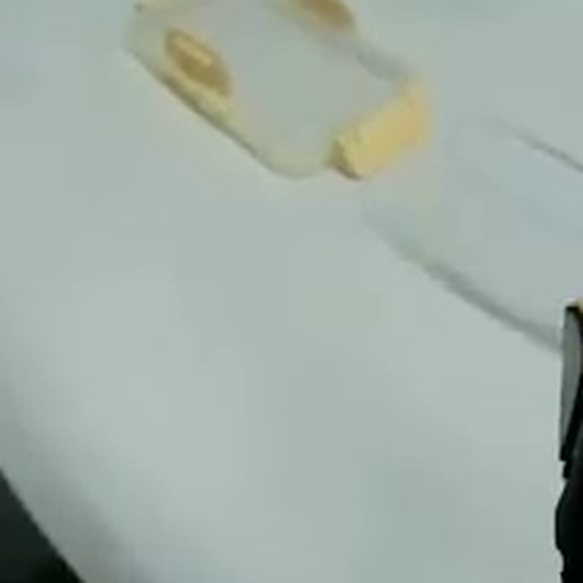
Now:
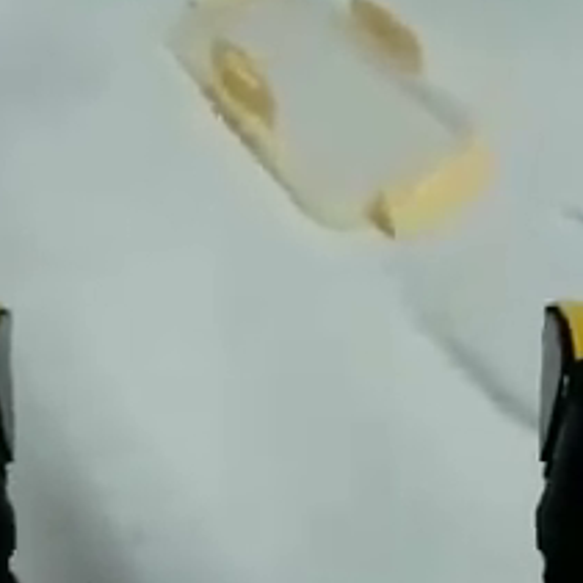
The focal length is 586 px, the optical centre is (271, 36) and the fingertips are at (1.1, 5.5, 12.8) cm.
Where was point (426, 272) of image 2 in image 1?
[392, 205]
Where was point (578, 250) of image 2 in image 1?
[539, 172]
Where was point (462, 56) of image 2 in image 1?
[401, 23]
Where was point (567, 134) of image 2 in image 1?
[508, 76]
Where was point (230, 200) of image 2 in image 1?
[198, 164]
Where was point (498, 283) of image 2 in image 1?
[468, 208]
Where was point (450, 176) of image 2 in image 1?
[400, 122]
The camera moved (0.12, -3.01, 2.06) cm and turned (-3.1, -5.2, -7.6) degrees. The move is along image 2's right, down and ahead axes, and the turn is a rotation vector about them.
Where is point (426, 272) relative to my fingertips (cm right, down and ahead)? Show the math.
In image 1: (392, 205)
Lens distortion: too large to triangulate
Depth ≈ 23.1 cm
Right of the camera ≈ 6.7 cm
Down from the camera ≈ 10.2 cm
Offset = (right, down, depth) − fingertips = (6.7, 10.2, 23.1) − (1.1, 5.5, 12.8) = (5.6, 4.7, 10.3) cm
Between the fingers? no
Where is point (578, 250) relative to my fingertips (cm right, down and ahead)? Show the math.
In image 1: (539, 172)
Lens distortion: too large to triangulate
Depth ≈ 24.0 cm
Right of the camera ≈ 14.8 cm
Down from the camera ≈ 10.3 cm
Offset = (right, down, depth) − fingertips = (14.8, 10.3, 24.0) − (1.1, 5.5, 12.8) = (13.7, 4.8, 11.2) cm
Between the fingers? no
